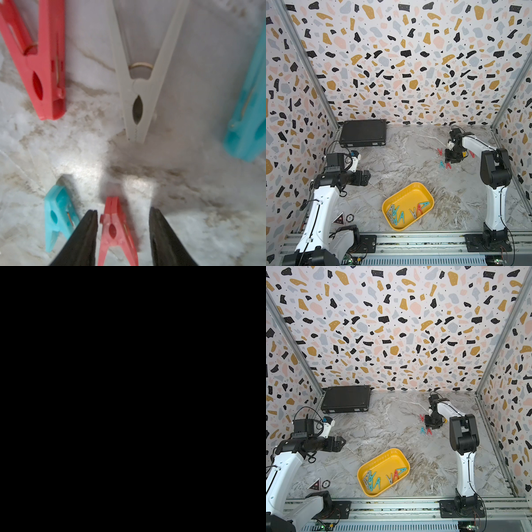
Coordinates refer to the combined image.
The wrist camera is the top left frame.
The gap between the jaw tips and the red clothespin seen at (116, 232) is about 1.2 cm.
